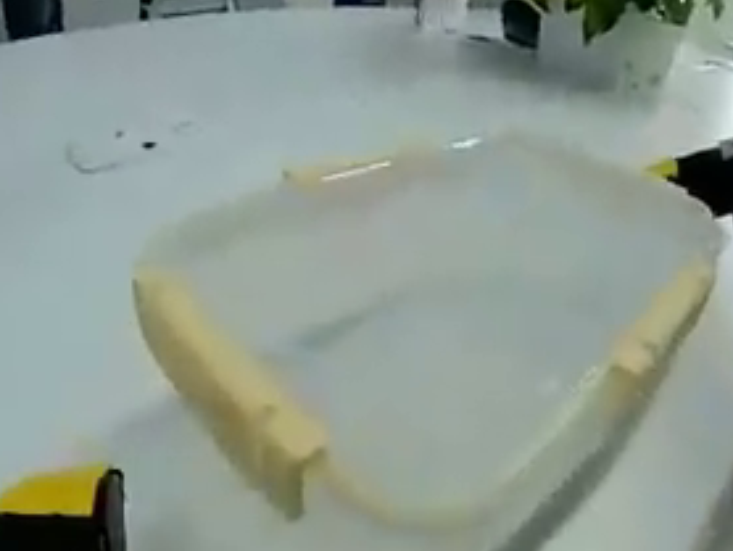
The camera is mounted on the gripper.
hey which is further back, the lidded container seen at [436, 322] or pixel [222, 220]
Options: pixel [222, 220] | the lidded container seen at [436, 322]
the lidded container seen at [436, 322]
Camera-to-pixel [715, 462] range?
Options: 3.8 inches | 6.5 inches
6.5 inches
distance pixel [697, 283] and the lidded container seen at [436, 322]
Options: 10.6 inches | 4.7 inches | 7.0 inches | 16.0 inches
4.7 inches
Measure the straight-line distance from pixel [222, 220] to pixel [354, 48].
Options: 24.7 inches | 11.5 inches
24.7 inches
